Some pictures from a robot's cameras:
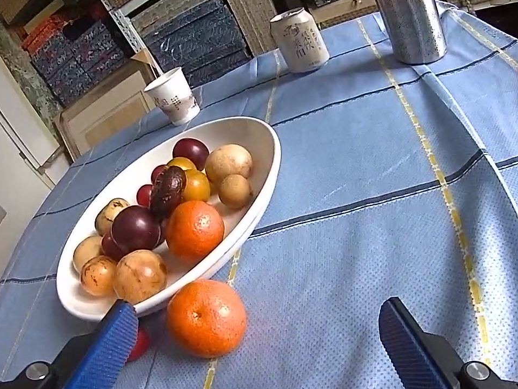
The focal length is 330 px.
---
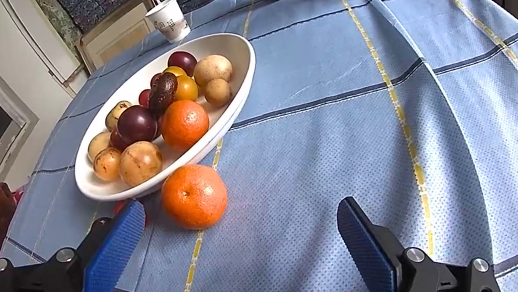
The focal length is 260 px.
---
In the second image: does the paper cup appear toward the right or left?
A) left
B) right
A)
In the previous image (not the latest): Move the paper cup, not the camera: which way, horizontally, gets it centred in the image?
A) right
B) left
A)
